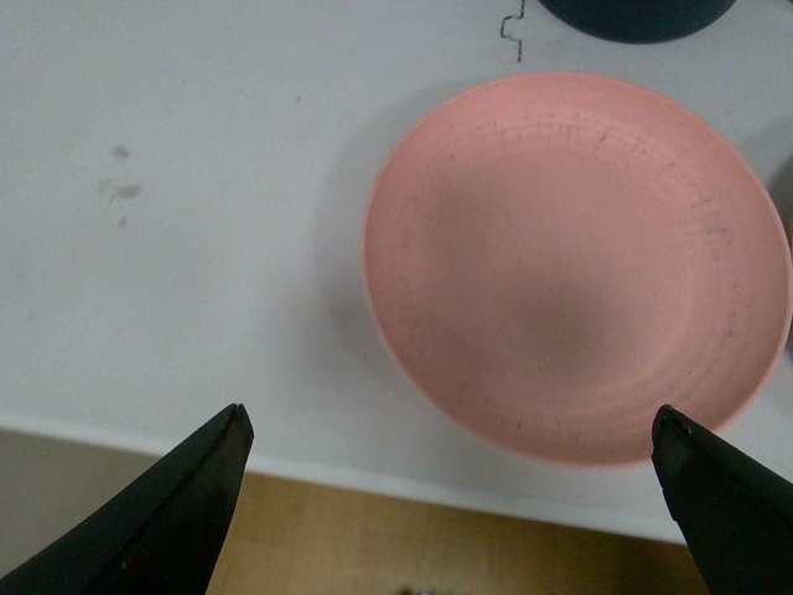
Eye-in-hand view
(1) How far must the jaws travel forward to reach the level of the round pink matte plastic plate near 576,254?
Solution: 0.186 m
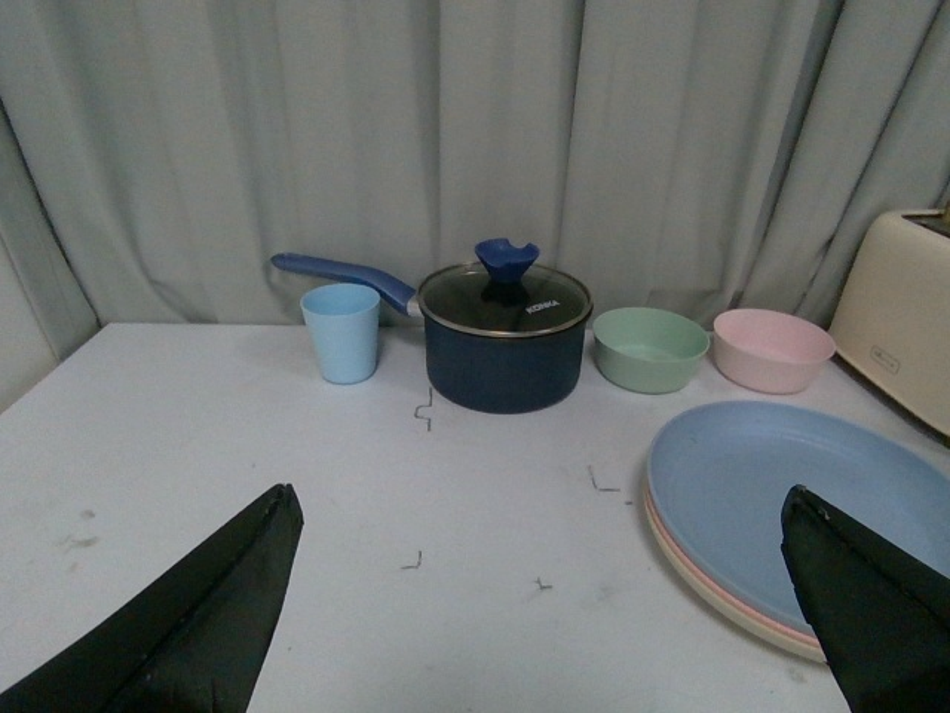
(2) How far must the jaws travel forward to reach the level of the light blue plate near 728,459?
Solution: 0.309 m
